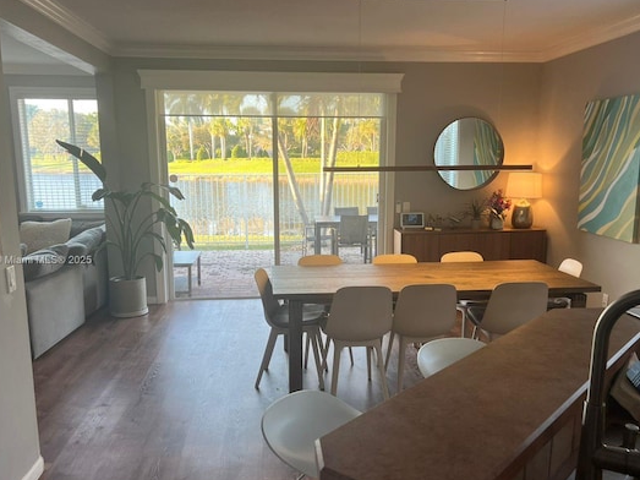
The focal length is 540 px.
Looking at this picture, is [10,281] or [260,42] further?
[260,42]

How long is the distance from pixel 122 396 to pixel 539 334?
2.95 meters

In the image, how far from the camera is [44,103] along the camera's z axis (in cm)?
687

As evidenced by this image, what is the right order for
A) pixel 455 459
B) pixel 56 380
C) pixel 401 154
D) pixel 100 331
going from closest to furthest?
pixel 455 459 → pixel 56 380 → pixel 100 331 → pixel 401 154

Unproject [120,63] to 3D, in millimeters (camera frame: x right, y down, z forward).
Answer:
(-1984, -1756, 5461)

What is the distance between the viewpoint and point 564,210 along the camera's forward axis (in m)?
5.37

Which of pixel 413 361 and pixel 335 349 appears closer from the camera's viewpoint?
pixel 335 349

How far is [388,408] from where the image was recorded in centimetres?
102

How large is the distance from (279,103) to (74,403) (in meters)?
3.57

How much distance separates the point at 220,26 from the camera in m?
4.61

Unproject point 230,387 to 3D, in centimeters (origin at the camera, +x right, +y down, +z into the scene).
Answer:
(-62, 102, 369)

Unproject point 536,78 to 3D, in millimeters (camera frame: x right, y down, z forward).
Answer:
(2317, -1717, 5804)

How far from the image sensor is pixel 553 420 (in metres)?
0.98

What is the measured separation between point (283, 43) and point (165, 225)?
2.17 m

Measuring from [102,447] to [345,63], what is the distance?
14.0 ft

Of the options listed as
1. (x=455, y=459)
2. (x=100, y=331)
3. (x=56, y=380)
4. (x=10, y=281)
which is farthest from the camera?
(x=100, y=331)

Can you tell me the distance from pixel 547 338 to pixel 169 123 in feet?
16.6

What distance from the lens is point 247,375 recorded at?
390cm

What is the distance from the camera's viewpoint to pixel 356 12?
4.16 metres

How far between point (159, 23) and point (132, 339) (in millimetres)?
2674

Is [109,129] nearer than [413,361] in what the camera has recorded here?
No

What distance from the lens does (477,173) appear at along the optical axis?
586cm

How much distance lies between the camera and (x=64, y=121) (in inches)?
273
